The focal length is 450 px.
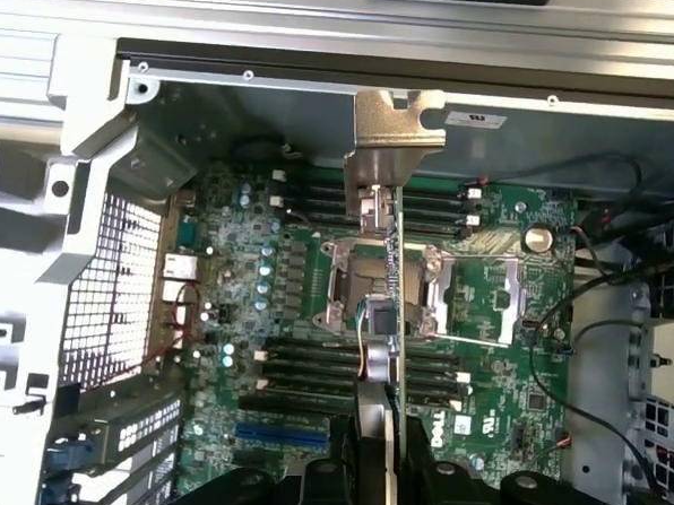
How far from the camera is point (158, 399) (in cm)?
29.3

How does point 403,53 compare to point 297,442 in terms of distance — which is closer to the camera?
point 297,442

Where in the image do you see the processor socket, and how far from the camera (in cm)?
[345,284], 34.0 cm

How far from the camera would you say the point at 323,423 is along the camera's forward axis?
1.083 ft

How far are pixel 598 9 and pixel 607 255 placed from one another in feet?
0.70

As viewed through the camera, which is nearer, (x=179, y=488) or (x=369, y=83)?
(x=369, y=83)

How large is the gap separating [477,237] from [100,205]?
257mm

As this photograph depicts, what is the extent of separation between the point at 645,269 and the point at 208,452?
33.0cm

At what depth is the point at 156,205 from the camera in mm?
308

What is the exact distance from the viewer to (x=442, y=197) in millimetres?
343

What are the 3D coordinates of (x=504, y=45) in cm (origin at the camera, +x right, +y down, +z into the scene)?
(14.3, -17.7, 38.1)

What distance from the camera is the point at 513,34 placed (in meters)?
0.38

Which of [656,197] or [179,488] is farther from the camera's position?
[179,488]

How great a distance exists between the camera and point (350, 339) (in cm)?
33.6

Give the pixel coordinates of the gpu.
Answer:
[392,284]

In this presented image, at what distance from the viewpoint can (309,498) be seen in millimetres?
83

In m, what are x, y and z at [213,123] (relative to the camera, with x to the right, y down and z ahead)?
(-0.077, -0.081, 0.280)

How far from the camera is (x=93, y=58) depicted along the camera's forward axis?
0.21 metres

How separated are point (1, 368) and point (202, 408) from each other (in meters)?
0.16
